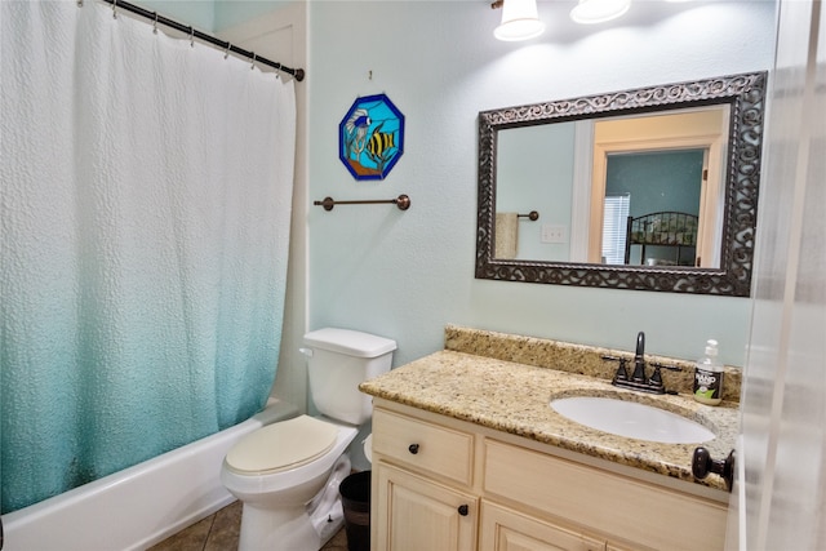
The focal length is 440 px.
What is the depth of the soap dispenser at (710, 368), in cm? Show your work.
Edge pixels: (712, 339), (705, 404)
Actual size ≈ 18.6 cm
Size in the image = √((712 − 705)² + (404 − 339)²) = 65 px
Distance = focal length × actual size / size in the image = 440 × 18.6 / 65 = 125.9 cm
